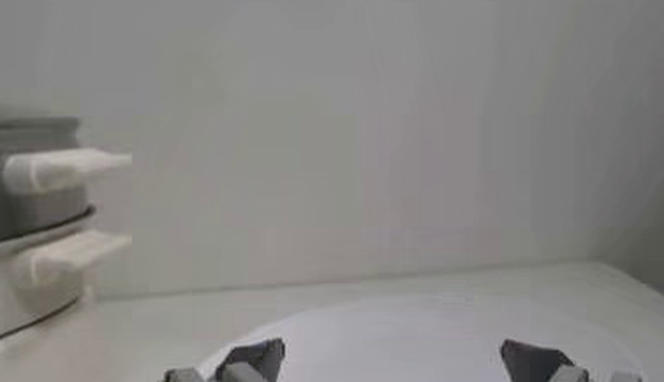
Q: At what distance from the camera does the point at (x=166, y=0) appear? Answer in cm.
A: About 72 cm.
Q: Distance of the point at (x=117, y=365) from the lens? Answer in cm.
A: About 54 cm.
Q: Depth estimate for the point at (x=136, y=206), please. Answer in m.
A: About 0.75 m.
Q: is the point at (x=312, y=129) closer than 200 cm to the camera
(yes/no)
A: Yes.
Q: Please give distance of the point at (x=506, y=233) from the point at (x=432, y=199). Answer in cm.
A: About 11 cm.
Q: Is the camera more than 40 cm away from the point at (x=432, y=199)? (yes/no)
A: Yes.
